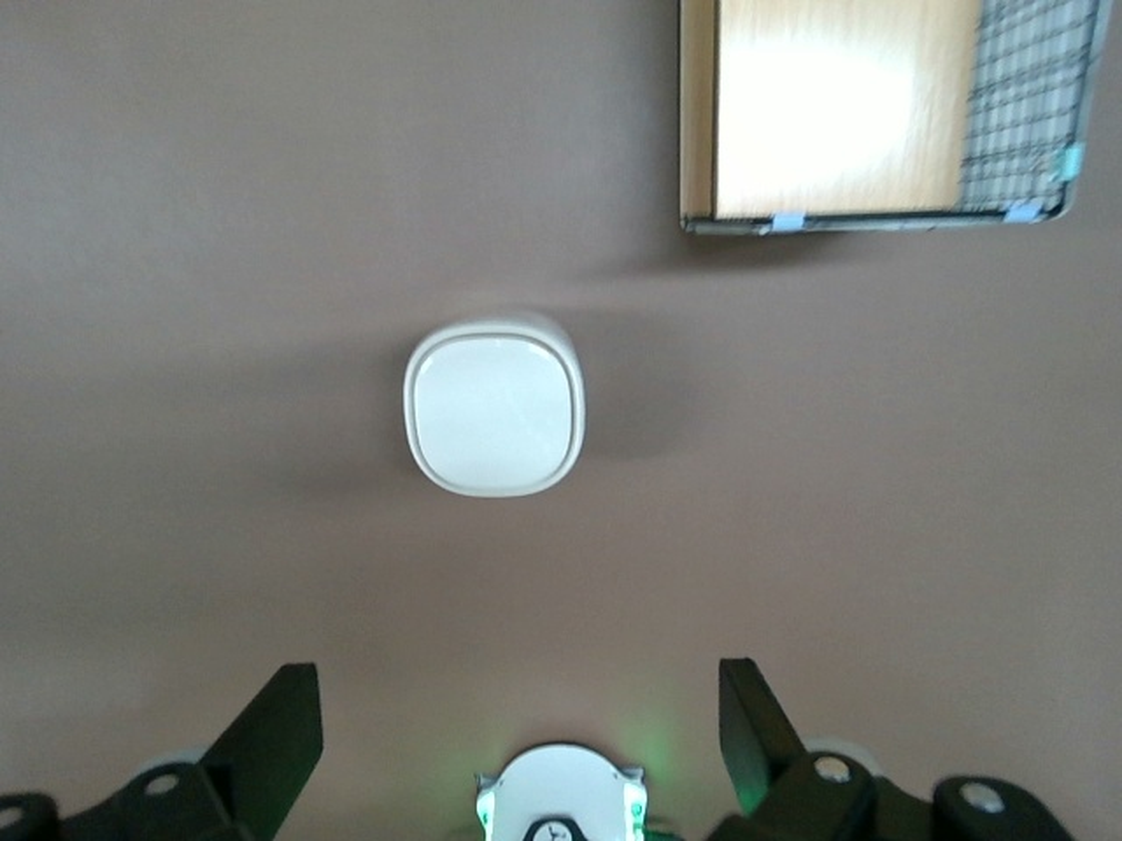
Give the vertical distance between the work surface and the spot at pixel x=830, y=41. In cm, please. It's 11.0 cm up.
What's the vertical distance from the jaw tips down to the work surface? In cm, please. I'd estimate 48.1 cm.
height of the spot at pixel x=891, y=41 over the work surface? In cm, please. It's 10.8 cm up.
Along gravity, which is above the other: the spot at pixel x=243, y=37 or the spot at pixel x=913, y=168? The spot at pixel x=913, y=168 is higher.
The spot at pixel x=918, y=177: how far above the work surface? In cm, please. It's 9.3 cm up.
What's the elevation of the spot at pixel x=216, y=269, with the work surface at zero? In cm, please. Its height is 0.0 cm.
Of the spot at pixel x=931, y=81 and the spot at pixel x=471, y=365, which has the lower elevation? The spot at pixel x=931, y=81 is lower.
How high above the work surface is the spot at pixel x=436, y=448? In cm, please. It's 14.1 cm up.
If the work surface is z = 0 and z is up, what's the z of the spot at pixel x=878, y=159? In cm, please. It's 9.5 cm up.
